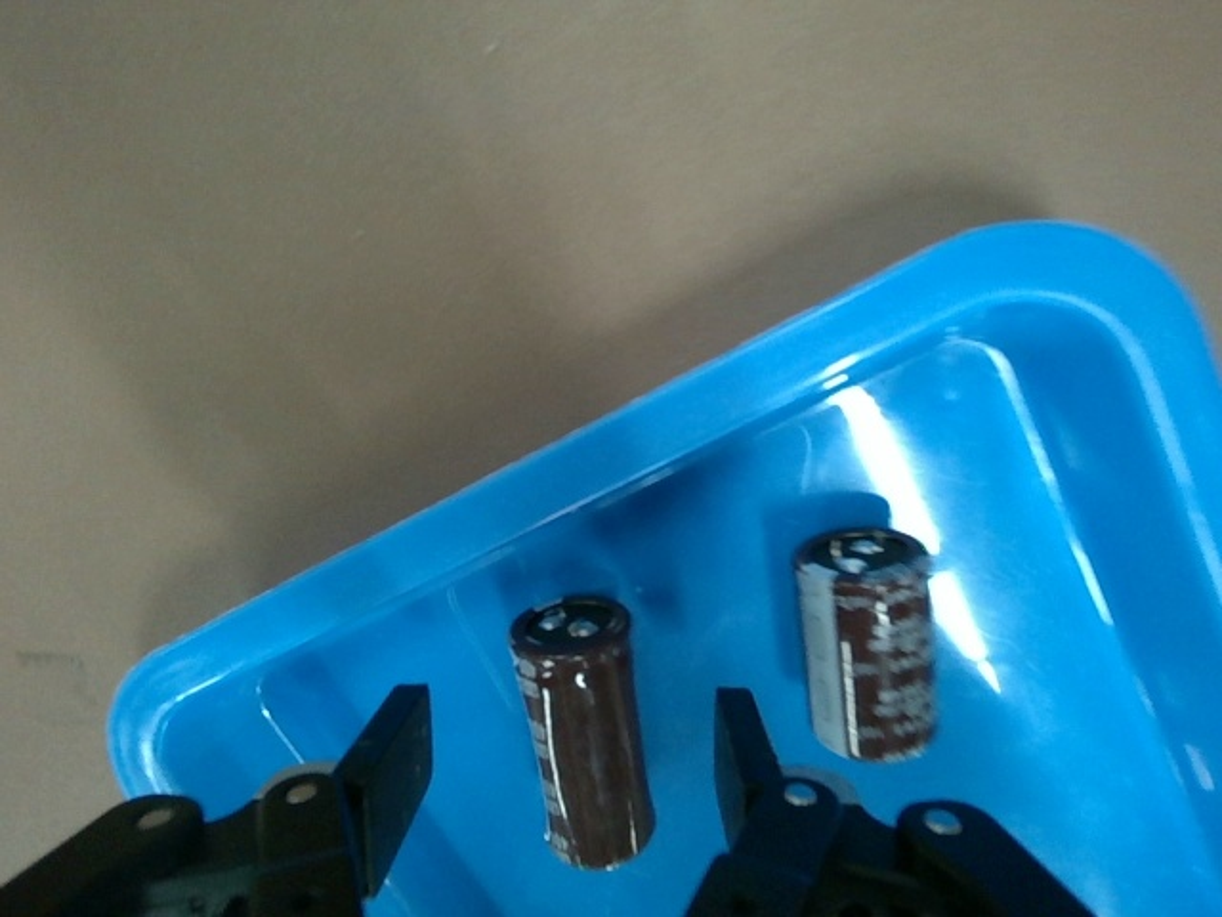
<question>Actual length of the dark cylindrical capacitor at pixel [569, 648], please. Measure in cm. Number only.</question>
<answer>6.4</answer>
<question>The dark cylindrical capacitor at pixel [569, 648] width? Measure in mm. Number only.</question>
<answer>24</answer>
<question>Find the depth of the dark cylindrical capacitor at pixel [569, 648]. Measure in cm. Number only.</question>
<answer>16.3</answer>
